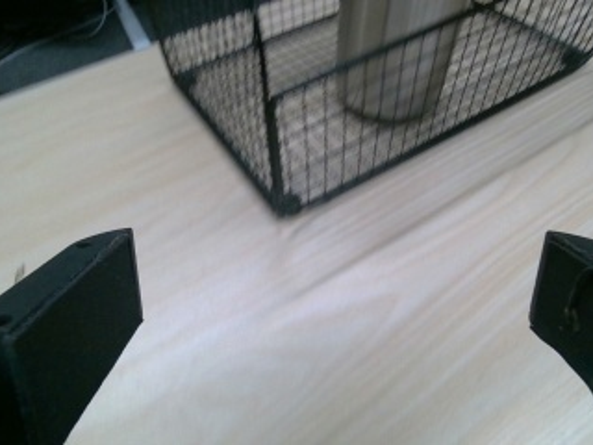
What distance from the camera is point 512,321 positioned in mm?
220

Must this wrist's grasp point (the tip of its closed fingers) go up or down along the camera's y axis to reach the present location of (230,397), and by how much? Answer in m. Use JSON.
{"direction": "down", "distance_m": 0.082}

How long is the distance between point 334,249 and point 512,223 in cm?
11.7

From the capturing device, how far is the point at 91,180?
1.004ft

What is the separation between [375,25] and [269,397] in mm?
230

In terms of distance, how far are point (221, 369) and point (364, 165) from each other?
0.554ft

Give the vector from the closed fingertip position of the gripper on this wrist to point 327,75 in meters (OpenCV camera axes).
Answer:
(0.006, -0.084, 0.095)

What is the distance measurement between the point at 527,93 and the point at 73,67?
1.67 meters

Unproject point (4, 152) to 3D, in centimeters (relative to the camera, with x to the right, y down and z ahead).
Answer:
(-24.1, -5.7, 33.1)

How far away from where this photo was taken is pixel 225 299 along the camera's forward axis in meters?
0.24

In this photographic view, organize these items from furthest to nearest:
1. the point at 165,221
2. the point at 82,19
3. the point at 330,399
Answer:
the point at 82,19 > the point at 165,221 > the point at 330,399

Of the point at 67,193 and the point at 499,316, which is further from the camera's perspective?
the point at 67,193

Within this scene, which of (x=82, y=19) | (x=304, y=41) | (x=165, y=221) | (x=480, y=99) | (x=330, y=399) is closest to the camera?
(x=330, y=399)

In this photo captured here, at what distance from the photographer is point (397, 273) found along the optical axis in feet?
0.80

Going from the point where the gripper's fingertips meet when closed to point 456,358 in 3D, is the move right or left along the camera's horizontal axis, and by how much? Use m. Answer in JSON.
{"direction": "right", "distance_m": 0.074}

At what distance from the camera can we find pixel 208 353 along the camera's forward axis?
0.22 meters

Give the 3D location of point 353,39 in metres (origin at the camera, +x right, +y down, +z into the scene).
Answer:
(0.039, -0.125, 0.274)

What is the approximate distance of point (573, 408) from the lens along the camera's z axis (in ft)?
0.63

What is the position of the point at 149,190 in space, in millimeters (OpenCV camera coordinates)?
(-109, -24, 297)

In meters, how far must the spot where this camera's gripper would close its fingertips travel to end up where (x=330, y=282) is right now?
0.13

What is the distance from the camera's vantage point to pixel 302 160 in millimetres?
300

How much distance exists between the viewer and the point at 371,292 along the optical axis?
0.776ft

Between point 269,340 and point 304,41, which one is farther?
point 304,41

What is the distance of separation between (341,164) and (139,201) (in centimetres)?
14.9

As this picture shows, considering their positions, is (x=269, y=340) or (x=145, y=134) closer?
(x=269, y=340)

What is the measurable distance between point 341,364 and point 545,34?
0.37 metres

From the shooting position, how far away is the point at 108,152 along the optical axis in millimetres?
324
